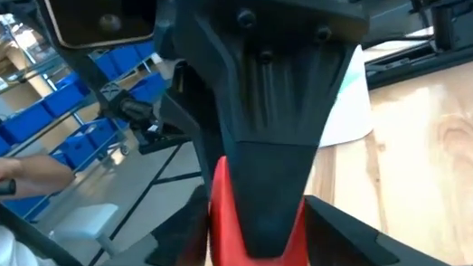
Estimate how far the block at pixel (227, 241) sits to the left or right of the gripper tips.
1.0 cm left.

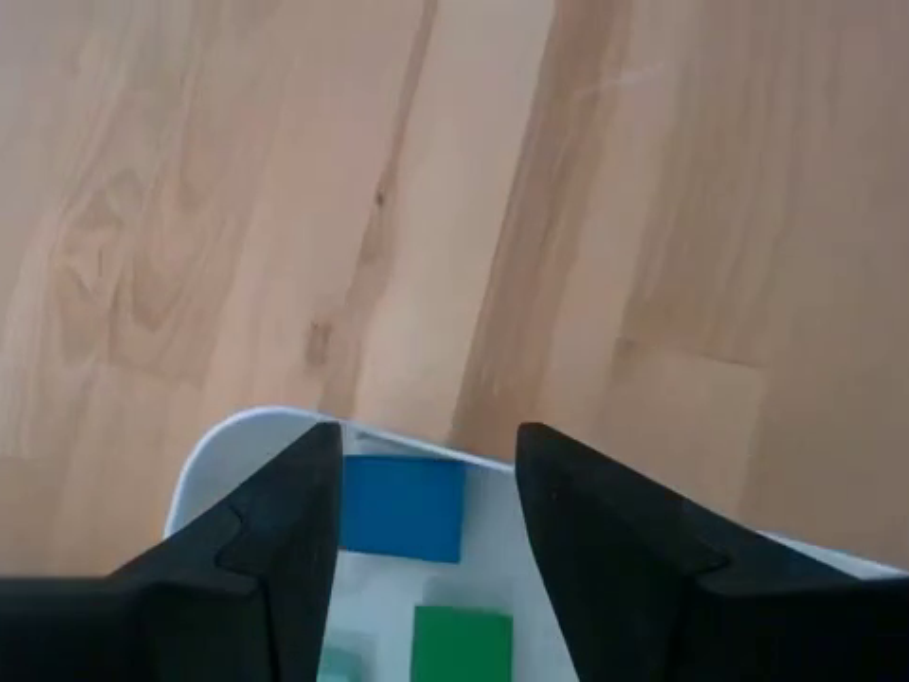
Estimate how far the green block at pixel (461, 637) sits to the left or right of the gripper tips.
2.1 cm right.

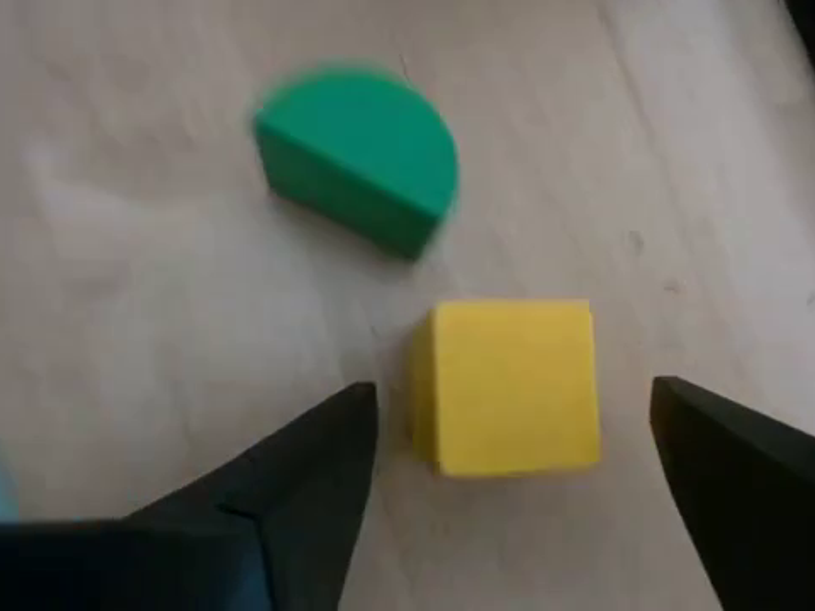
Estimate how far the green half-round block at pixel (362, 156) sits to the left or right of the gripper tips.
2.7 cm left.

